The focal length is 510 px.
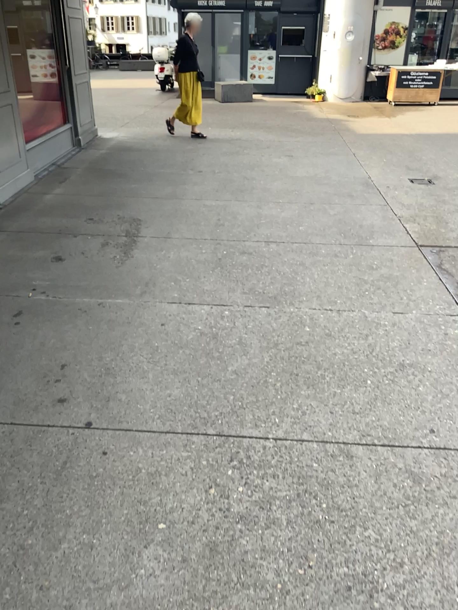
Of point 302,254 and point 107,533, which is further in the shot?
point 302,254

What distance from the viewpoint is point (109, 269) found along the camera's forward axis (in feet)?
11.4

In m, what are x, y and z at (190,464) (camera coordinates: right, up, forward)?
(-0.14, -0.62, 1.91)

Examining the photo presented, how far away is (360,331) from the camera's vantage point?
2801mm

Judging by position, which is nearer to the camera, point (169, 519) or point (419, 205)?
point (169, 519)

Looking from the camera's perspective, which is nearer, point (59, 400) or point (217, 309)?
point (59, 400)

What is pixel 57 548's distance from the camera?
5.24 ft

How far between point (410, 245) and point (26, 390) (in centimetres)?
299

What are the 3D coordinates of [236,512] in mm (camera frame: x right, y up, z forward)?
(27, -720, 1718)

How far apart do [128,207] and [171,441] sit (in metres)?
3.13

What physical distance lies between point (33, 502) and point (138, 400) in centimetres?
62

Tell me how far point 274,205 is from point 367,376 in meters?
2.75

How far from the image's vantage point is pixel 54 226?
4238mm

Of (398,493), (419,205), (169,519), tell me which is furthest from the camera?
(419,205)

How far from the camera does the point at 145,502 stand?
1746 millimetres

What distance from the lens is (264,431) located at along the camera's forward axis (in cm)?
208

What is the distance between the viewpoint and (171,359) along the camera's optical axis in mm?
2529

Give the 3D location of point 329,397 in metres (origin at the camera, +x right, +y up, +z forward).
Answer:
(0.45, -0.44, 2.28)

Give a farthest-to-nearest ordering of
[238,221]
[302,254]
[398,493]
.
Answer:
[238,221], [302,254], [398,493]

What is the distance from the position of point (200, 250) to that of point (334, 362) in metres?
1.63

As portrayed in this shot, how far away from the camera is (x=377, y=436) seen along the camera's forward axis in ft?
6.76

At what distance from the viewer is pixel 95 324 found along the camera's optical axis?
2.82 metres

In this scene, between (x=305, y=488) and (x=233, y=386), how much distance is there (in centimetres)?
65
